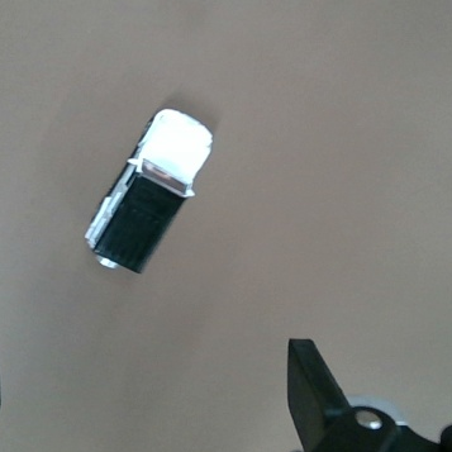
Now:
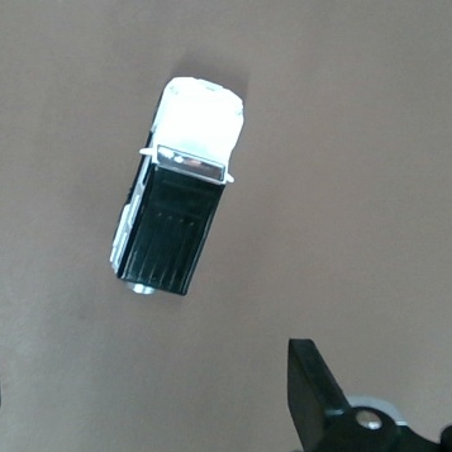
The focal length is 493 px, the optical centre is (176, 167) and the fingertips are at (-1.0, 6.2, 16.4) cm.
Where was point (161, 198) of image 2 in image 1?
[138, 198]
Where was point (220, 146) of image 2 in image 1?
[188, 167]
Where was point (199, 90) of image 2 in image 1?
[181, 123]
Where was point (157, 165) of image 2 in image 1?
[140, 174]
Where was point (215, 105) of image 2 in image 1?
[191, 137]
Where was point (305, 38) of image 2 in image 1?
[269, 98]
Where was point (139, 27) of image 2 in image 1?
[145, 64]
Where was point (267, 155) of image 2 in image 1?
[222, 179]
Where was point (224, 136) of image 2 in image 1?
[193, 160]
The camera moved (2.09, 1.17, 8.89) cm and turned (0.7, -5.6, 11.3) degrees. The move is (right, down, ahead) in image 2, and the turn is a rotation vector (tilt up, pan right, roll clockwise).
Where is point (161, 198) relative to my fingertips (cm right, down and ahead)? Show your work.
In image 1: (138, 198)
Lens distortion: small
Corrected for the turn = (138, 198) rotated by (-0.7, 5.6, -11.3) degrees = (193, 206)
Parallax in x = 193 - 161 = 32 px
Pixels from centre = 193 - 176 = 17 px
Depth = (focal length * move right - pixels from centre * move ahead) / parallax = (493 * 2.09 - 17 * 8.89) / 32 = (1030.37 - 151.13) / 32 = 879.24 / 32 = 27.5 cm
Right of the camera = (x - centre x) * depth / focal length = (161 - 176) * 27.5 / 493 = -0.8 cm
Down from the camera = (y - centre y) * depth / focal length = (198 - 167) * 27.5 / 493 = 1.7 cm
Offset = (right, down, depth) - fingertips = (-0.8, 1.7, 27.5) - (-1.0, 6.2, 16.4) = (0.2, -4.5, 11.1) cm
Between the fingers? no
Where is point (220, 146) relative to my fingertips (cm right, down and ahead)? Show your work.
In image 1: (188, 167)
Lens distortion: small
Corrected for the turn = (188, 167) rotated by (-0.7, 5.6, -11.3) degrees = (237, 166)
Parallax in y = 166 - 146 = 20 px
Pixels from centre = 166 - 167 = -1 px
Depth = (focal length * move down - pixels from centre * move ahead) / parallax = (493 * 1.17 - (-1) * 8.89) / 20 = (576.81 - (-8.89)) / 20 = 585.7 / 20 = 29.3 cm
Right of the camera = (x - centre x) * depth / focal length = (220 - 176) * 29.3 / 493 = 2.6 cm
Down from the camera = (y - centre y) * depth / focal length = (146 - 167) * 29.3 / 493 = -1.2 cm
Offset = (right, down, depth) - fingertips = (2.6, -1.2, 29.3) - (-1.0, 6.2, 16.4) = (3.6, -7.4, 12.9) cm
Between the fingers? no
